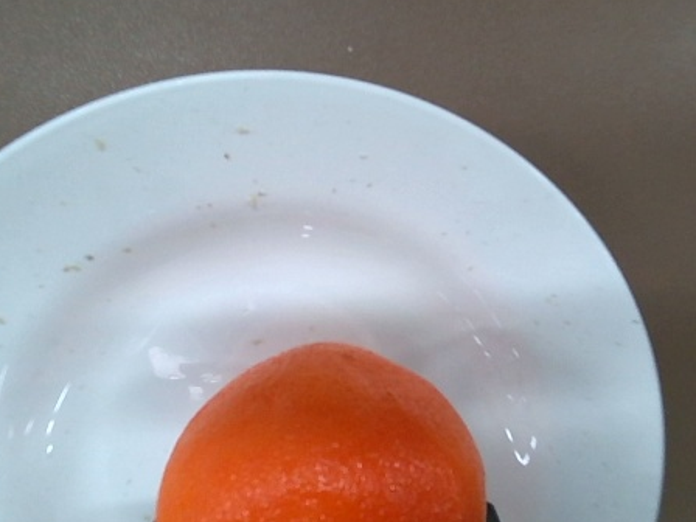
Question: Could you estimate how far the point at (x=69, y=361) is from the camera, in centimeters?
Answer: About 17.0 centimeters

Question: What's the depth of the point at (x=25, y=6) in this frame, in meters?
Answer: About 0.174 meters

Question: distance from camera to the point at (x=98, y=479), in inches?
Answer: About 7.0 inches

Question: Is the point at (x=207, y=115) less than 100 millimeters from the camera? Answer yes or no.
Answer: No

